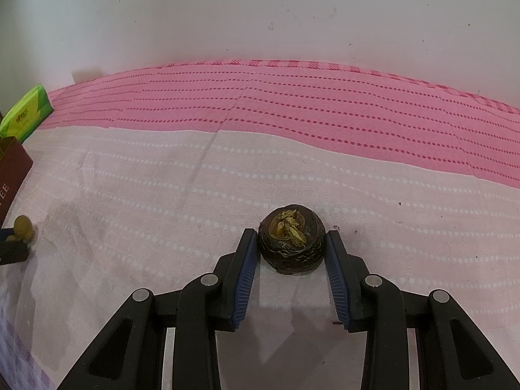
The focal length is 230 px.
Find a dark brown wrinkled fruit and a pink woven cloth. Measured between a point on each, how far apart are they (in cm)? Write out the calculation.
Dark brown wrinkled fruit: at (291, 234), depth ≈ 10.9 cm
Pink woven cloth: at (442, 185), depth ≈ 15.5 cm
Difference in the image plane ≈ 12.1 cm
Depth difference = 15.5 - 10.9 = 4.6 cm
Distance = sqrt(difference in the image plane^2 + depth difference^2) = sqrt(12.1^2 + 4.6^2) = 12.9 cm
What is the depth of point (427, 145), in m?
0.182
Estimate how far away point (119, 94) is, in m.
0.248
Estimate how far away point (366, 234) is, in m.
0.131
